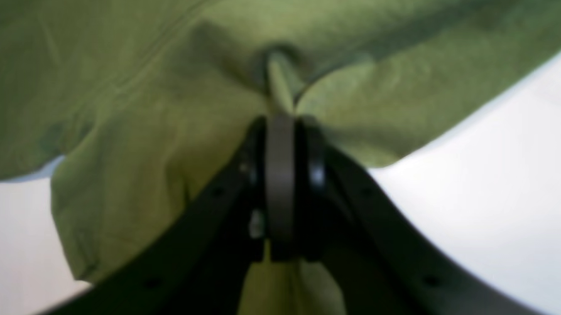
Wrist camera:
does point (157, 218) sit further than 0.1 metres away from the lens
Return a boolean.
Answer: true
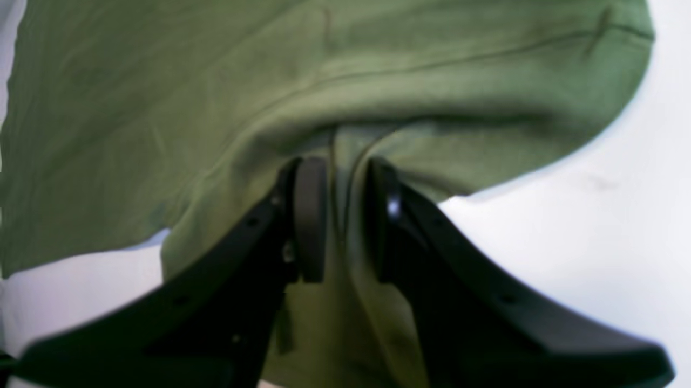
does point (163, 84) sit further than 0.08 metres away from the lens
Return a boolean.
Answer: true
